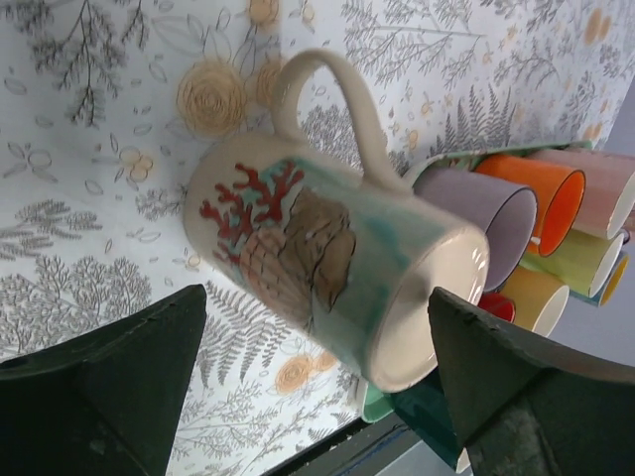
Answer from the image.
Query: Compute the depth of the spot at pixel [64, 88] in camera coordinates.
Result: approx. 162 mm
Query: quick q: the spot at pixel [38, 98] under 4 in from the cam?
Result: nope
